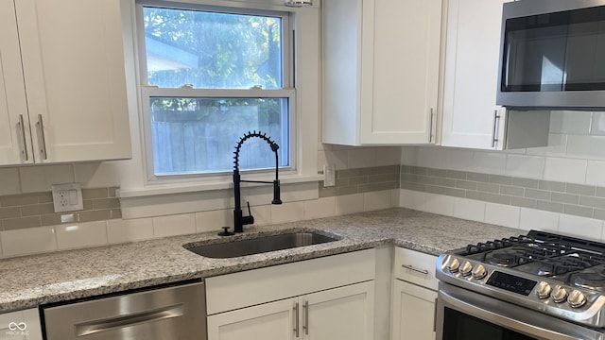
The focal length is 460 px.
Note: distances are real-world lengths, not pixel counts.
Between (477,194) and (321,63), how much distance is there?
112 cm

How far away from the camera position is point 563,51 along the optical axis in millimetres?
1764

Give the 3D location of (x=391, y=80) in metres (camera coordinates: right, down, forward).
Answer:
(0.45, -0.45, 2.31)

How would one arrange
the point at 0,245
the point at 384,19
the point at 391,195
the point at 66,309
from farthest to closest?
the point at 391,195, the point at 384,19, the point at 0,245, the point at 66,309

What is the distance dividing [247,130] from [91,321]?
1209mm

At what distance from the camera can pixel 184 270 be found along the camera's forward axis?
5.68 ft

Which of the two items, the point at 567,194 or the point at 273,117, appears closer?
the point at 567,194

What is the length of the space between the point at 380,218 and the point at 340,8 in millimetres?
1164

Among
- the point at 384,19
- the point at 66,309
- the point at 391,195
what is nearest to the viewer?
the point at 66,309

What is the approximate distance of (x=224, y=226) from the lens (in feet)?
7.80

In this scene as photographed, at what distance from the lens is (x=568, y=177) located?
2.14 m

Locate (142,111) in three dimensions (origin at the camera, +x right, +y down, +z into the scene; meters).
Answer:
(-0.74, -0.27, 2.12)

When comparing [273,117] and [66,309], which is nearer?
[66,309]

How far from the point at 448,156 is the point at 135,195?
5.61 feet

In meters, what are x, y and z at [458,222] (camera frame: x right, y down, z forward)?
(0.86, 0.29, 2.52)

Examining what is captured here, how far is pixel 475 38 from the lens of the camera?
6.97 ft

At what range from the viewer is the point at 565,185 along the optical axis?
2154mm

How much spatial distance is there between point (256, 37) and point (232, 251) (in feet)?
3.67

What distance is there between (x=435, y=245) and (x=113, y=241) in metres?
1.46

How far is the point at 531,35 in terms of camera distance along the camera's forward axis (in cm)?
187

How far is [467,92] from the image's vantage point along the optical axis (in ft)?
7.17

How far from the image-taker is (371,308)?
2.23 m

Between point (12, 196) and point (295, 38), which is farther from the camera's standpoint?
point (295, 38)
